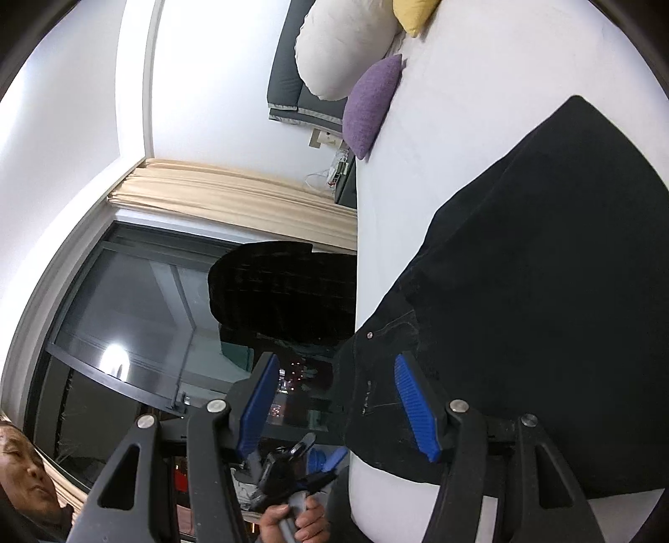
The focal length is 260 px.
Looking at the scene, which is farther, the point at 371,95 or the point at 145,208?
the point at 145,208

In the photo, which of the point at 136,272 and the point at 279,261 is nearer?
the point at 279,261

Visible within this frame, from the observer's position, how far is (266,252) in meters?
1.355

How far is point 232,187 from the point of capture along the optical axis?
202.0cm

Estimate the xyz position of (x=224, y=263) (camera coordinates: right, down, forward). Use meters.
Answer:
(-0.597, -0.134, 1.272)

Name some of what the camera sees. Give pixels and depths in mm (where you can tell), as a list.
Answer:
- pants [522, 313]
- dark window [126, 326]
- beige curtain [234, 196]: 1976 mm

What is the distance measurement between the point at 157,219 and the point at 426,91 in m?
2.228

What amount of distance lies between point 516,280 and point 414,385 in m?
0.106

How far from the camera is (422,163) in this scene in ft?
1.180

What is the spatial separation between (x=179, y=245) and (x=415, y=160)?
2.134 metres

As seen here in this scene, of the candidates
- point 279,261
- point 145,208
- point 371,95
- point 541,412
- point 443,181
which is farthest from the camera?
point 145,208

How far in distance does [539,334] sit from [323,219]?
2.107 meters

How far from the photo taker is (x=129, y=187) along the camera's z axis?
1.699 m

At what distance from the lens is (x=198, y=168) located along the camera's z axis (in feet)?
6.698

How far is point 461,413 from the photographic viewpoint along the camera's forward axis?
6.9 cm

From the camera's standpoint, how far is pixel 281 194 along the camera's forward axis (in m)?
2.135

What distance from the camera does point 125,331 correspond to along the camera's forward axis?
1.519m

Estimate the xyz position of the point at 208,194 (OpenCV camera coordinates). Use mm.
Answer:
(-1104, -810, 1906)
